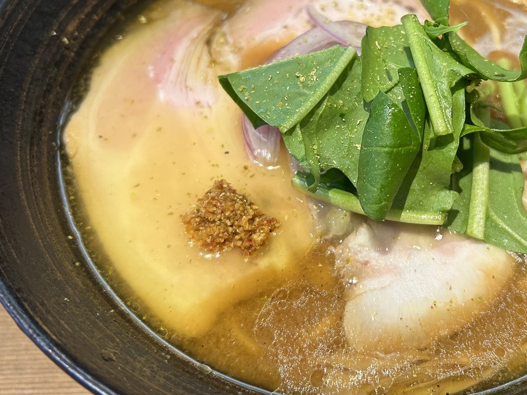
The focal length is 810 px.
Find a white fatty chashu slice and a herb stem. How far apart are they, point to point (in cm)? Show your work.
White fatty chashu slice: pixel (170, 172), depth: about 21.7 cm
Herb stem: pixel (355, 203), depth: about 20.3 cm
Offset in the image plane: about 5.1 cm
Depth offset = 21.7 - 20.3 = 1.4 cm
Total distance = sqrt(offset in the image plane^2 + depth offset^2) = sqrt(5.1^2 + 1.4^2) = 5.3 cm
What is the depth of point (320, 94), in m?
0.196
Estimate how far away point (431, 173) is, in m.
0.197
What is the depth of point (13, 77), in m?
0.205
